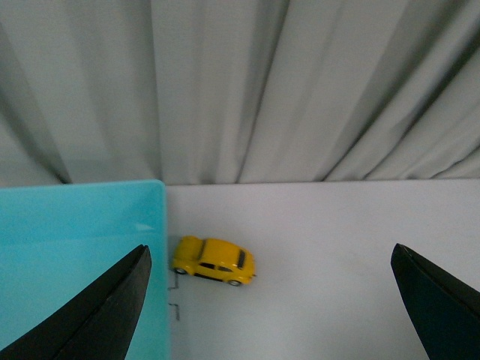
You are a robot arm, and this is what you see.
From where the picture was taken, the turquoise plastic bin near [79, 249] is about 15 inches away.
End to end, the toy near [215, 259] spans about 4 inches.
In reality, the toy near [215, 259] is 2 inches wide.
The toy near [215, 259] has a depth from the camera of 14 inches.
